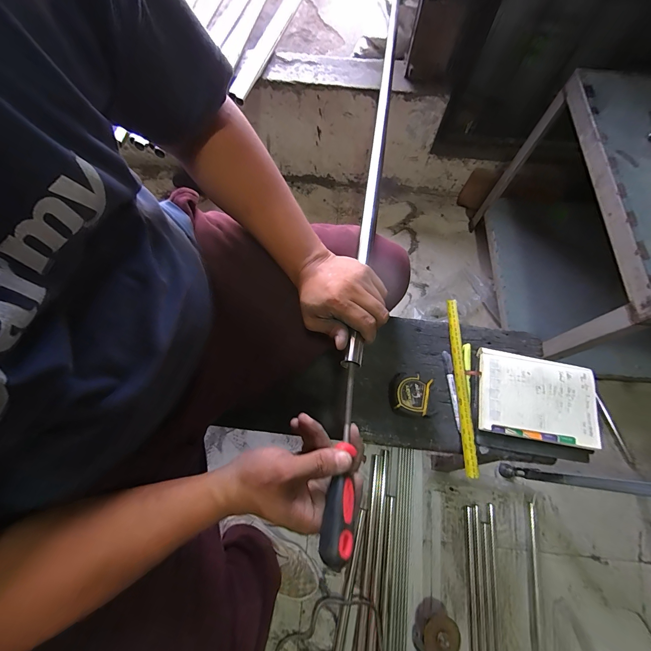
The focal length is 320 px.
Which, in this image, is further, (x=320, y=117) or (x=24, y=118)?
(x=320, y=117)

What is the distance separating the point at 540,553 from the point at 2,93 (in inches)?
48.25

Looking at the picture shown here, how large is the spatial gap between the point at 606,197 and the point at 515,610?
3.212ft

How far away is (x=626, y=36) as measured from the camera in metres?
0.793

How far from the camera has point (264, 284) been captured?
17.88 inches

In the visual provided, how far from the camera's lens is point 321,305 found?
38.3 centimetres

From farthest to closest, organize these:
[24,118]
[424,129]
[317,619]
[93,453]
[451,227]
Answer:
[451,227]
[424,129]
[317,619]
[93,453]
[24,118]

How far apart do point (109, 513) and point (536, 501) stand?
1.024 meters

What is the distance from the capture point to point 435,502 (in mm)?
876

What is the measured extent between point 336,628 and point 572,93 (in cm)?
138.3

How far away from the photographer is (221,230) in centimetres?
45.7

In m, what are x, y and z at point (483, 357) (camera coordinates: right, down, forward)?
(0.296, 0.061, 0.593)

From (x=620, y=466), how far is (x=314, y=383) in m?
0.972

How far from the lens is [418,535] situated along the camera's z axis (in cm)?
84.5

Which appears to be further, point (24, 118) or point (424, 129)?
point (424, 129)

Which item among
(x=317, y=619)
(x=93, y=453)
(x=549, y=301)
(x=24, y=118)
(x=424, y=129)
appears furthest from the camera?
(x=424, y=129)

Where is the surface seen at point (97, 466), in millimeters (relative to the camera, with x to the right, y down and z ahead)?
(-218, 134, 301)

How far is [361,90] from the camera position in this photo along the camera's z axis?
0.945 metres

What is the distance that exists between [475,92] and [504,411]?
39.50 inches

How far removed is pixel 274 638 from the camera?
0.776 meters

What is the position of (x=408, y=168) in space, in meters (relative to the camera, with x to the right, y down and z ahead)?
(0.305, -0.580, 1.169)

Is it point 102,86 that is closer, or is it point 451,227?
point 102,86

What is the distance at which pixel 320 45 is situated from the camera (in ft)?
3.902
